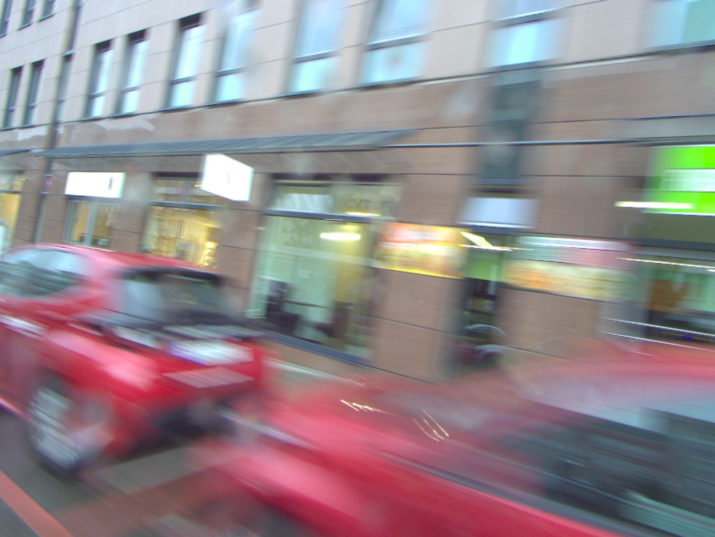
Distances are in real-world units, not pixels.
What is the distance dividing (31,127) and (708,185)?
640 inches

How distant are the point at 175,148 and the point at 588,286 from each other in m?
6.90

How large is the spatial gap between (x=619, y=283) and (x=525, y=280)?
3.07 ft

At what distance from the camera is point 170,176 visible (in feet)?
30.6

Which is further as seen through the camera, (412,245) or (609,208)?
(412,245)

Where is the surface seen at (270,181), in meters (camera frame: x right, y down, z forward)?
(-1.54, -1.48, 7.77)

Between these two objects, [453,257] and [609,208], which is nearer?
[609,208]

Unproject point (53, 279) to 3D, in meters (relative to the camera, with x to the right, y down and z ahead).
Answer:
(-2.43, 0.08, 3.45)

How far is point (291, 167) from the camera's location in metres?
7.35

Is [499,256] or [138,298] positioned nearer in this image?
[138,298]

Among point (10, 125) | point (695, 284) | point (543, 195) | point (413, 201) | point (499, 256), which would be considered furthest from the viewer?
point (10, 125)

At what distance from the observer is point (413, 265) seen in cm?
600

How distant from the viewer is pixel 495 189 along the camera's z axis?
655cm

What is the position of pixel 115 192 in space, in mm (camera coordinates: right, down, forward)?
(-5688, -1717, 10211)

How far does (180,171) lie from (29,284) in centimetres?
601

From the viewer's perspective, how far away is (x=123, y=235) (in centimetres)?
979

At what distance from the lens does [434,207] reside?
19.5 ft

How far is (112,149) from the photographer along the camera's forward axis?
9297 millimetres

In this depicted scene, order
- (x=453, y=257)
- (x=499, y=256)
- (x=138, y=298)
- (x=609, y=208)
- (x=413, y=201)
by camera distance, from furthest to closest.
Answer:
(x=499, y=256)
(x=413, y=201)
(x=453, y=257)
(x=609, y=208)
(x=138, y=298)

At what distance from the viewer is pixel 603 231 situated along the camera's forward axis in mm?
4903

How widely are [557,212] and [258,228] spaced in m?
4.76

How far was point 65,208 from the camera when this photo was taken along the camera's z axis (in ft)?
37.8

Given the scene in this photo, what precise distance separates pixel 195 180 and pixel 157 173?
49.3 inches
